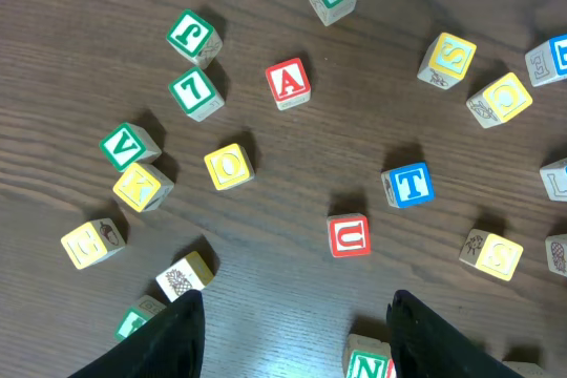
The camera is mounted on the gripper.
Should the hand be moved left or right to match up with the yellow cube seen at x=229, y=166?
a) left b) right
a)
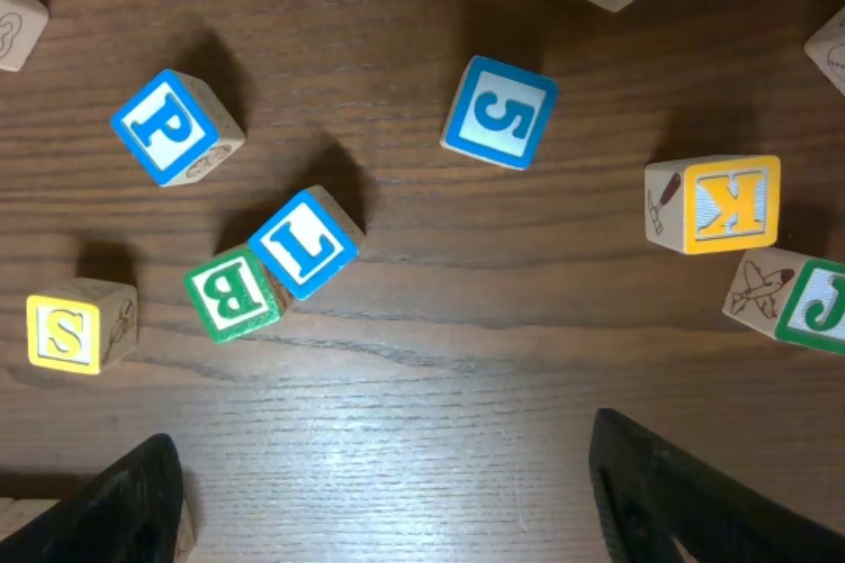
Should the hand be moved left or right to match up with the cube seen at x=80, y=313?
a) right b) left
b)
